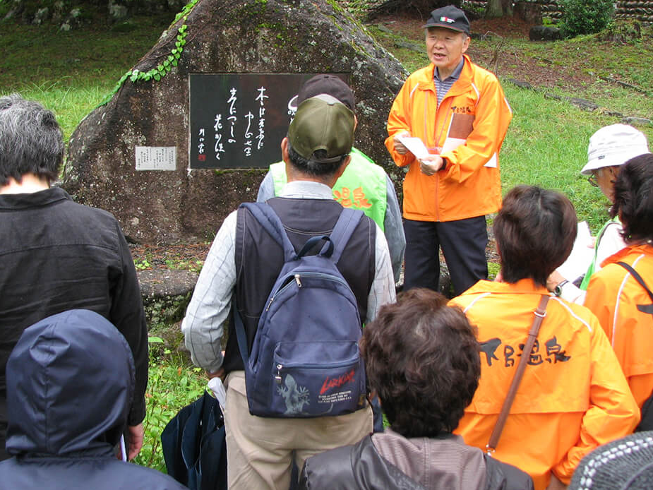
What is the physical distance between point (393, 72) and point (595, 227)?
2.40 meters

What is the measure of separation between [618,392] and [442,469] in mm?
800

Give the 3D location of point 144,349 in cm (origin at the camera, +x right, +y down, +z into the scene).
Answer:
(-62, 36, 244)

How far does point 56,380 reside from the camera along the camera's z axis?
150 cm

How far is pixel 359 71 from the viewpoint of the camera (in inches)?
207

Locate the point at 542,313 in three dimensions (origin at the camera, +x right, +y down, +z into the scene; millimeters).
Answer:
(623, 199, 2099)

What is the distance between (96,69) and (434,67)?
9.51 meters

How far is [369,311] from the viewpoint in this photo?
2351mm

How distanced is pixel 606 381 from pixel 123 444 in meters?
1.52

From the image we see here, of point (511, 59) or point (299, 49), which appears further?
point (511, 59)

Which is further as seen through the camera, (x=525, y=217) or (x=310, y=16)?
(x=310, y=16)

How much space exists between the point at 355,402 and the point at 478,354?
47 centimetres

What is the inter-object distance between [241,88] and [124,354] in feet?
12.2

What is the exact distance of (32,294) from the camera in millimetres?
2129

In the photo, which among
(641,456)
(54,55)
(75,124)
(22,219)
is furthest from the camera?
(54,55)

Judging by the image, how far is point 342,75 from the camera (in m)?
5.24

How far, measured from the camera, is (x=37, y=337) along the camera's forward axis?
60.4 inches

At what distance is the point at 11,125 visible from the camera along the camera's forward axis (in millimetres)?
2172

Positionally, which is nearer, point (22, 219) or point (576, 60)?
point (22, 219)

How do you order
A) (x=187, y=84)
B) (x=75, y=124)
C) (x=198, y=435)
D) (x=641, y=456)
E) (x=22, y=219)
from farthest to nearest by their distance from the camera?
(x=75, y=124)
(x=187, y=84)
(x=198, y=435)
(x=22, y=219)
(x=641, y=456)

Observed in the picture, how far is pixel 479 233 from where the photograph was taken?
404 cm

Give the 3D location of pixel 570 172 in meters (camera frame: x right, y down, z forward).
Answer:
(2.61, -0.77, 7.80)

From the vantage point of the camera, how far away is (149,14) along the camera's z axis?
49.4ft
